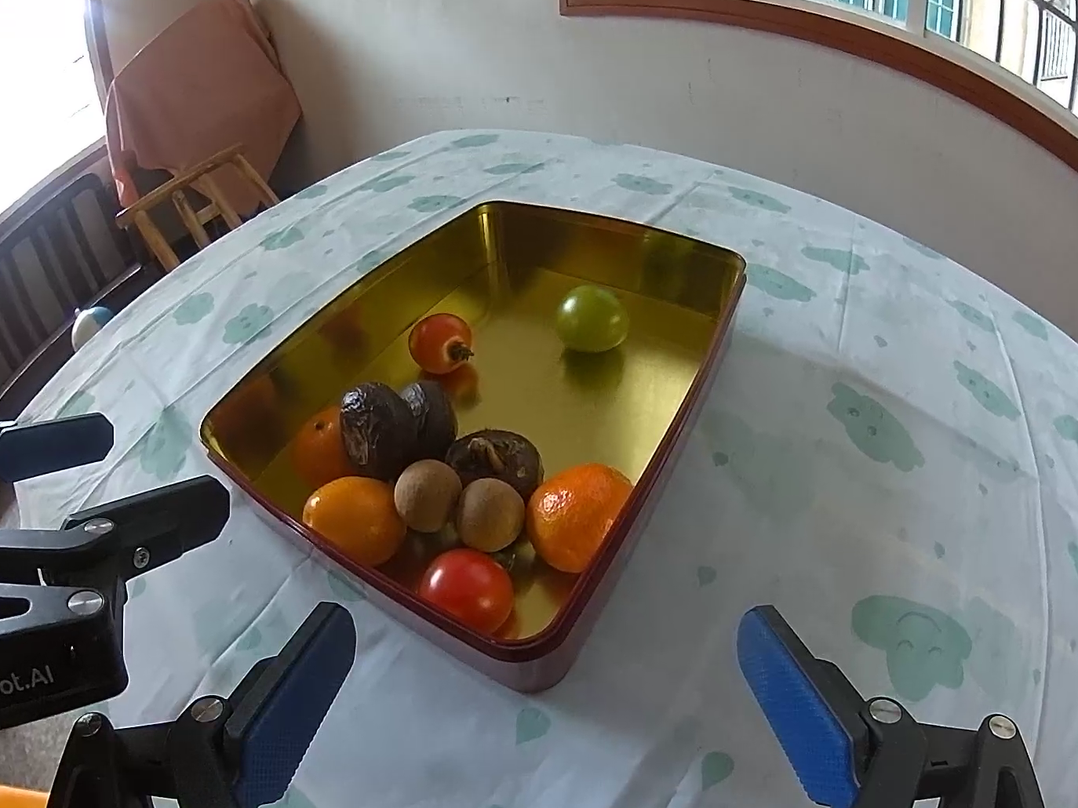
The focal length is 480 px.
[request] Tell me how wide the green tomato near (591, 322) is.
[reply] 3.8 cm
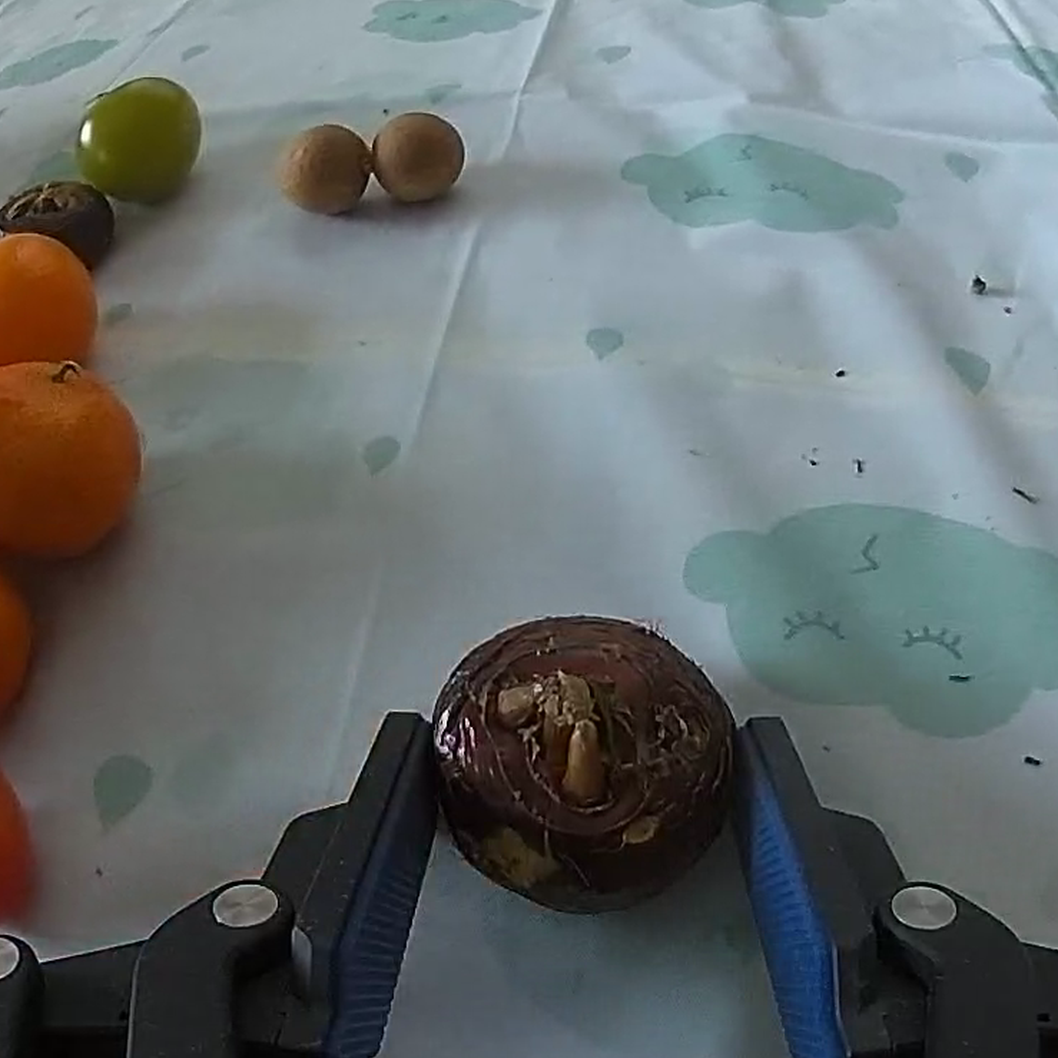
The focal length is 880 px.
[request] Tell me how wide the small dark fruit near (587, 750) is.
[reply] 3.6 cm
